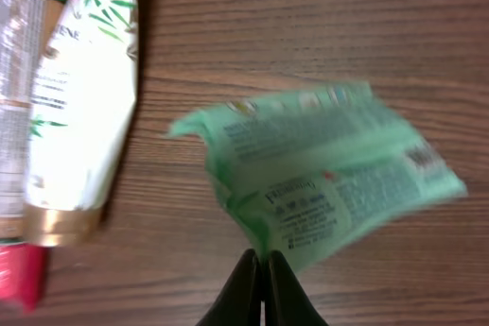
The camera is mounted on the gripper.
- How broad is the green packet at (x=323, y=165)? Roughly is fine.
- 6 inches
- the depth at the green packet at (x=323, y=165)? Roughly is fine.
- 9 inches
